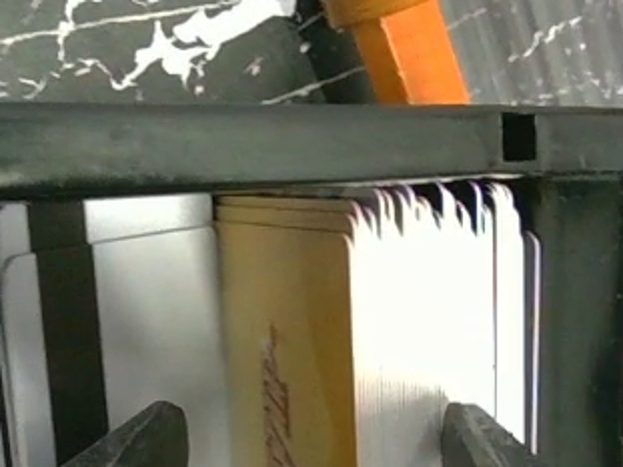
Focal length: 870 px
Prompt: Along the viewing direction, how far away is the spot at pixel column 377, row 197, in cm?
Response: approximately 13.9 cm

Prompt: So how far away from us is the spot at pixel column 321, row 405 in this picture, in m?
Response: approximately 0.146 m

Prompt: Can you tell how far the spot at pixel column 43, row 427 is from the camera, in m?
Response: approximately 0.146 m

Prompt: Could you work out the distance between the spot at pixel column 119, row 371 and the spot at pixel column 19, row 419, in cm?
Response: approximately 2.0 cm

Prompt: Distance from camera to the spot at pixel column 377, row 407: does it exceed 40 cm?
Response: no

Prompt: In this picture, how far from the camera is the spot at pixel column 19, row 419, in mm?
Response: approximately 145 mm

